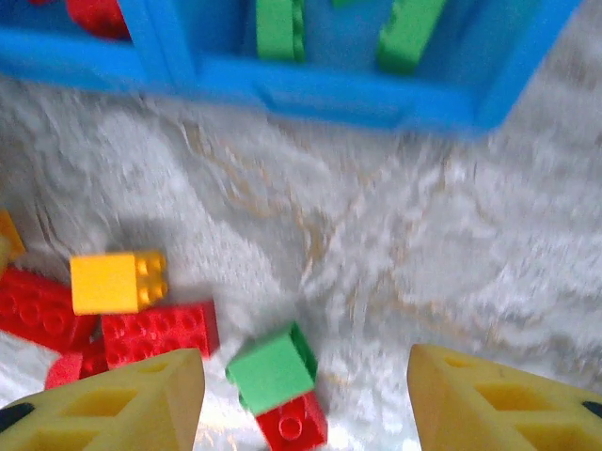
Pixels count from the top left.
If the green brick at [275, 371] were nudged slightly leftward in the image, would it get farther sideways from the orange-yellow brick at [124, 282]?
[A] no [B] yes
A
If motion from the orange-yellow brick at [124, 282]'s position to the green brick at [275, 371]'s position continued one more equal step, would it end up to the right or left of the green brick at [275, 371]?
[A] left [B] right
B
